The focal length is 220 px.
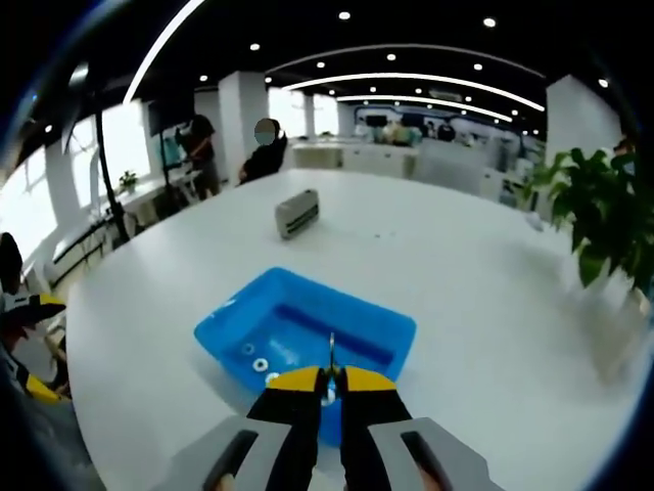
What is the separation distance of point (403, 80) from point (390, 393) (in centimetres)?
567.8

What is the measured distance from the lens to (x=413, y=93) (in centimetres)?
391.9

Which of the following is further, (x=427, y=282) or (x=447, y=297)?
(x=427, y=282)

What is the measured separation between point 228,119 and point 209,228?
3.851 meters

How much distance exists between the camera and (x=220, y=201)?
2.204ft

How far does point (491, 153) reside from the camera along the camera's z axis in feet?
6.877

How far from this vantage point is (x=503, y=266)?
0.318 metres

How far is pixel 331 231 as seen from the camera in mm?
432

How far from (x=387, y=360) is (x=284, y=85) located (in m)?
5.780

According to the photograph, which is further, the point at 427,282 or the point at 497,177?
the point at 497,177

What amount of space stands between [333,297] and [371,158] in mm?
2517

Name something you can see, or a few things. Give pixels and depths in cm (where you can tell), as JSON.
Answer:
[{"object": "tweezers", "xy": [332, 353]}, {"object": "blue container", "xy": [358, 318], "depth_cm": 20.3}]

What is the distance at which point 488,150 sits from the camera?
2.110 m

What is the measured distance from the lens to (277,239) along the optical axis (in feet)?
1.354

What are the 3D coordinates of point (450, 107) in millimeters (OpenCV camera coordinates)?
(2869, -3648, 3636)

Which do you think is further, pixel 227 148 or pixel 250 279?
pixel 227 148

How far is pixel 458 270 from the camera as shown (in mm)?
315

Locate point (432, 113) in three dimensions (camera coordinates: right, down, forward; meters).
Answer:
(2.526, -3.631, 3.995)
